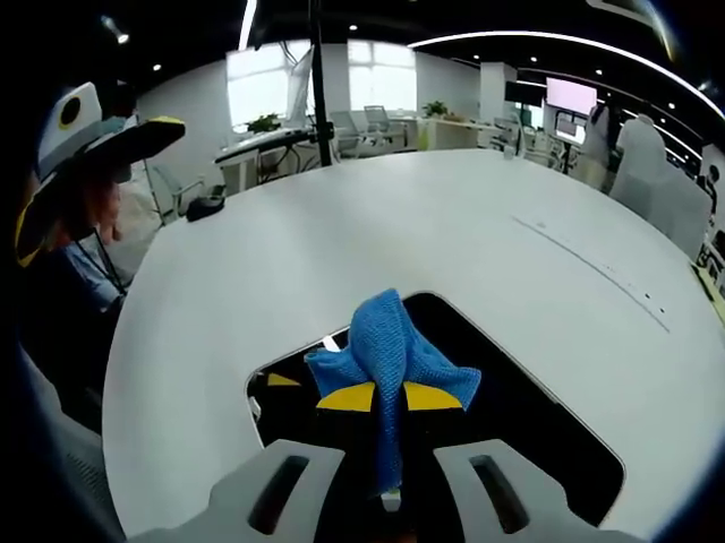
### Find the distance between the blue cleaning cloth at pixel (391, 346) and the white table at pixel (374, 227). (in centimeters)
19.3 cm.

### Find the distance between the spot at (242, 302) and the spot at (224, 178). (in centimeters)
260.3 cm.

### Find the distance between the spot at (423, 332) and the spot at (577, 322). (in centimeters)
14.7 cm.

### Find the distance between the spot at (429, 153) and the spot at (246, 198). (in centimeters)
54.2 cm.

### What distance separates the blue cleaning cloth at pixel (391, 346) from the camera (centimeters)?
11.9 cm.

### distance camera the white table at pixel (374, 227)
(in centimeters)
28.7 cm.

